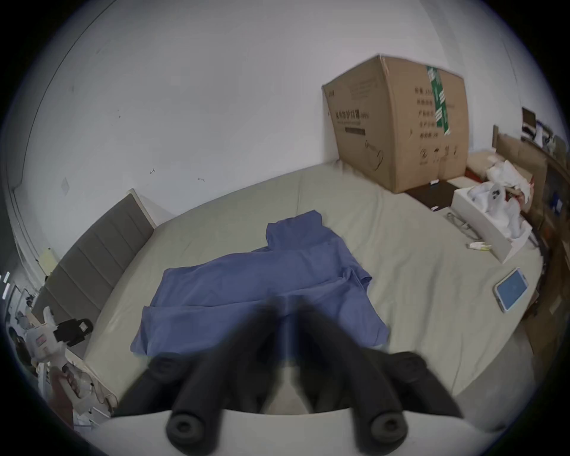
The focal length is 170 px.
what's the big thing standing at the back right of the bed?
a cardboard box
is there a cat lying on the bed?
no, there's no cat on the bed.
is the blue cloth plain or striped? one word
plain
I'd like the distance from the camera to the surface at (241,245). I need it in metres.
0.551 m or so.
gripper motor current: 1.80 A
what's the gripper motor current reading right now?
the gripper motor current is 1.80 A.
